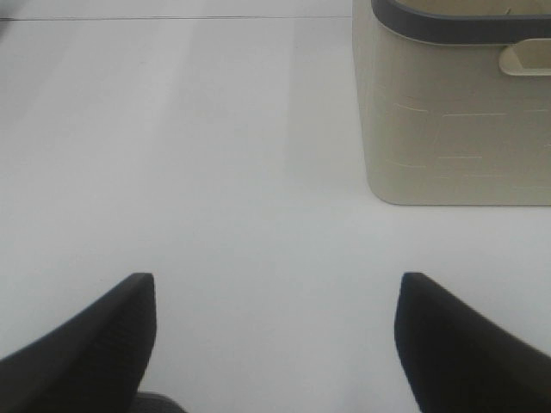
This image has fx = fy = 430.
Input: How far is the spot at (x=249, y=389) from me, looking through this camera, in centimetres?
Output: Maybe 34.4 centimetres.
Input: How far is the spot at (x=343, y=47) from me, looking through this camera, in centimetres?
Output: Maybe 64.2 centimetres.
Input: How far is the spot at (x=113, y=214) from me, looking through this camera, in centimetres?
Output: Maybe 46.3 centimetres.
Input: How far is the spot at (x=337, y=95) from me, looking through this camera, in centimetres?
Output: Maybe 57.4 centimetres.
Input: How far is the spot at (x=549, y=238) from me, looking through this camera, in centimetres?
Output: Maybe 41.7 centimetres.
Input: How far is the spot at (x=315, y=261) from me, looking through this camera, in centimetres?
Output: Maybe 41.4 centimetres.
